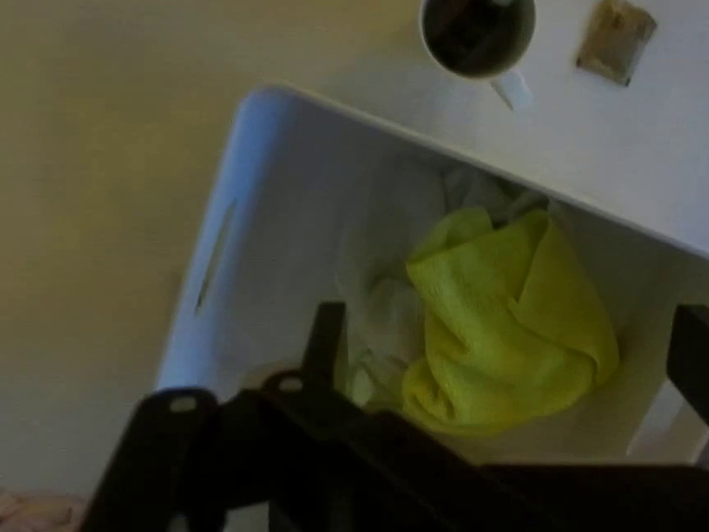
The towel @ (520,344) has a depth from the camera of 52.6 cm.
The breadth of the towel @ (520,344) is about 16.6 cm.
